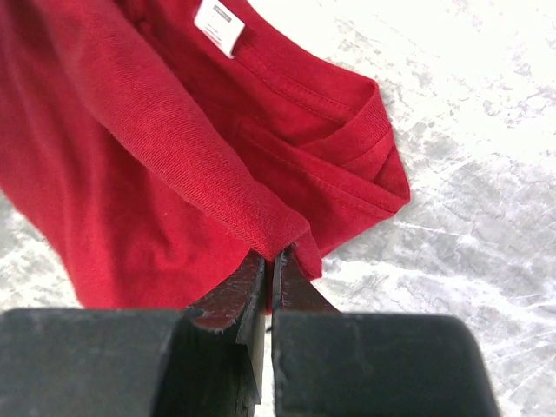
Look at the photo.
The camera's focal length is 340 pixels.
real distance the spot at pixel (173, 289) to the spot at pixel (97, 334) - 0.193 metres
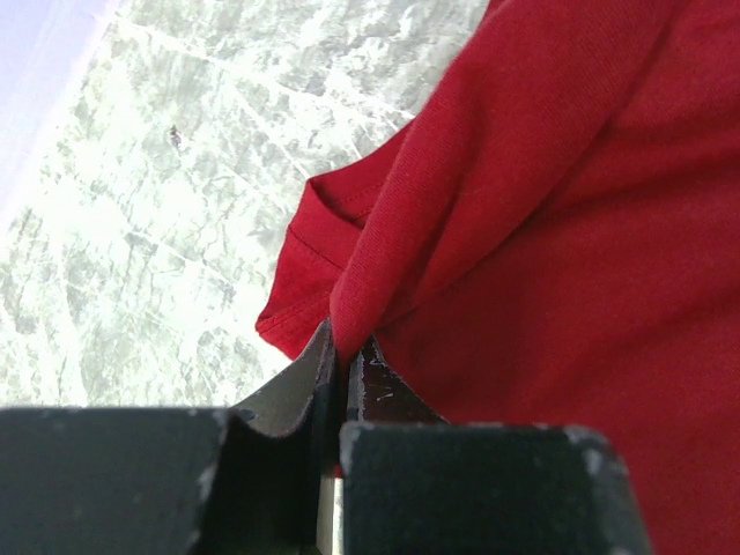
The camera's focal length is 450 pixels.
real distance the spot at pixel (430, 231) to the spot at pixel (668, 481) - 0.101 metres
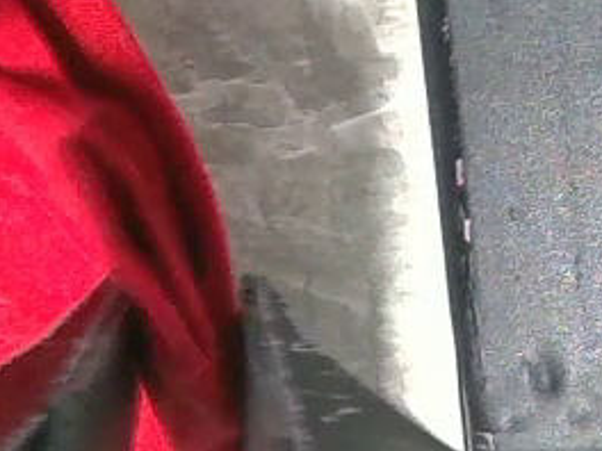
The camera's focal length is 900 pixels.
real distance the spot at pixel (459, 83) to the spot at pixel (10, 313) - 0.104 metres
